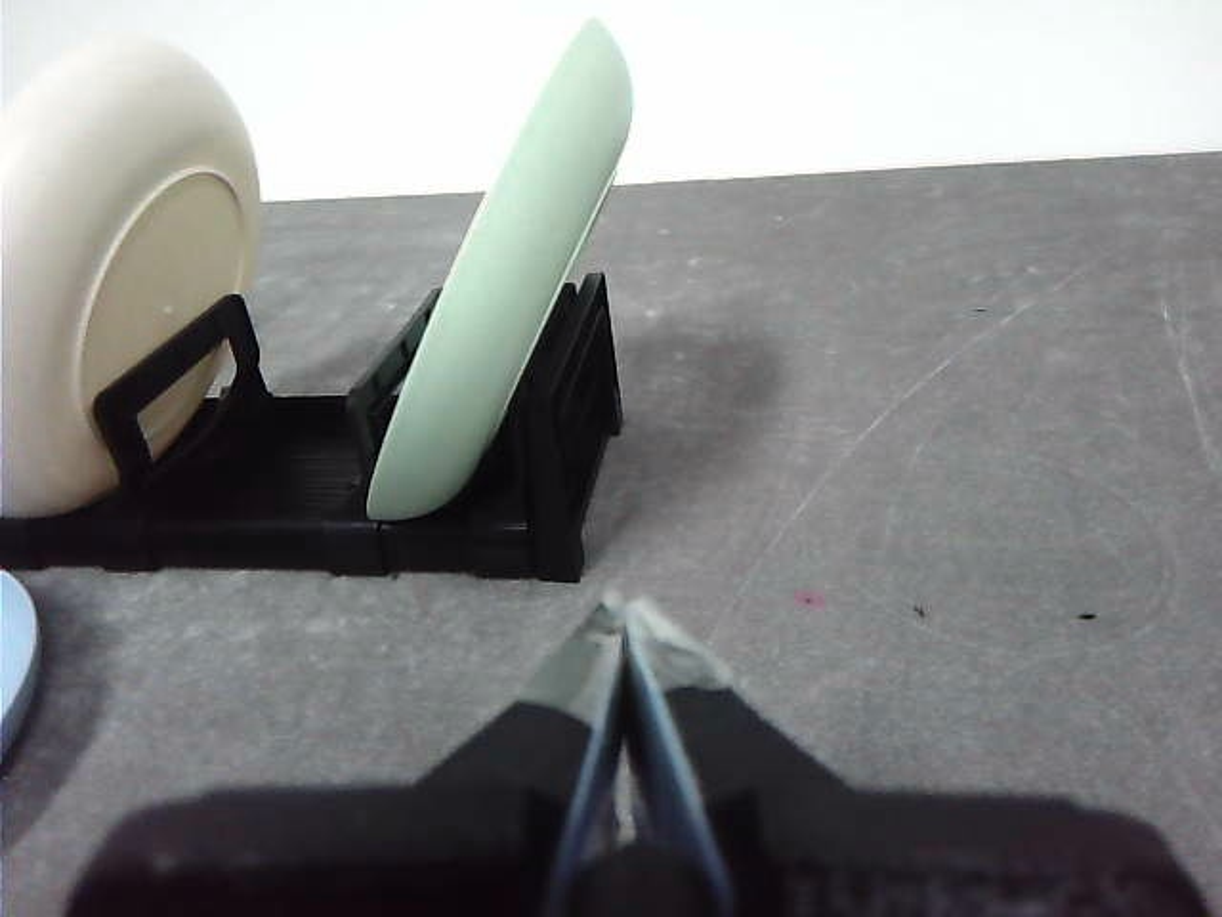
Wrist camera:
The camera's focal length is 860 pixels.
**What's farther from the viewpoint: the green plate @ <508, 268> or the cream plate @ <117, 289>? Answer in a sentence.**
Looking at the green plate @ <508, 268> and the cream plate @ <117, 289>, the one further back is the cream plate.

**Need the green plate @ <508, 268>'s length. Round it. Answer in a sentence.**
From one end to the other, the green plate @ <508, 268> is roughly 17 cm.

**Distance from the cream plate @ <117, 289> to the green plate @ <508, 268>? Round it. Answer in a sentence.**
Taking depth into account, the green plate @ <508, 268> and the cream plate @ <117, 289> are 16 cm apart.

